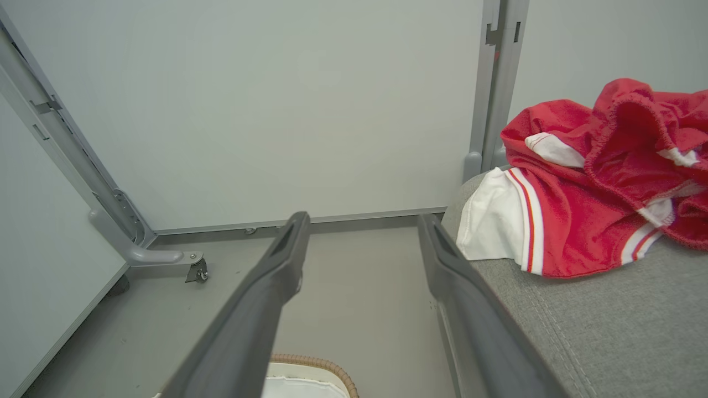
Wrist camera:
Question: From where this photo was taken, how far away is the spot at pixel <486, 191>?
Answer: 33.8cm

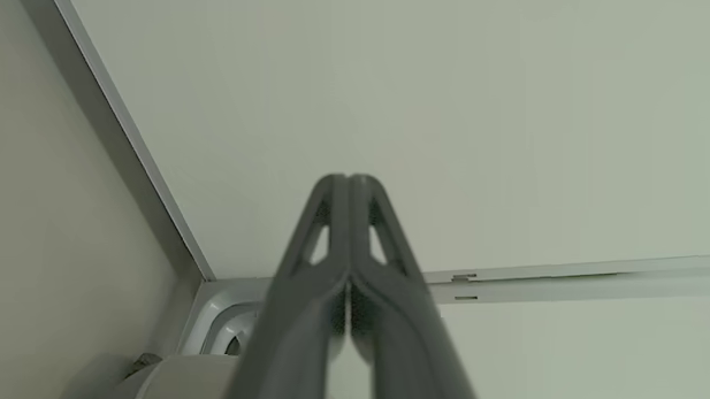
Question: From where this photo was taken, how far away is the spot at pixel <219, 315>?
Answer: 97.2cm

